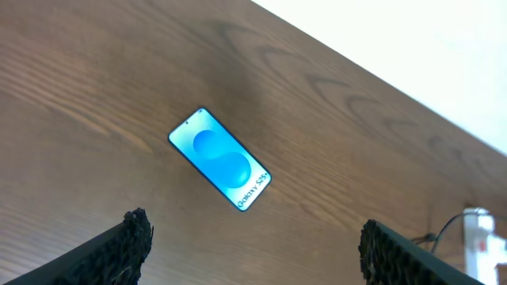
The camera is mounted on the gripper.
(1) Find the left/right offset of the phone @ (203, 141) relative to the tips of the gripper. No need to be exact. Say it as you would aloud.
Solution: left eight centimetres
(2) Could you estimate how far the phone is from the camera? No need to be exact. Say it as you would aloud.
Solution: thirty-eight centimetres
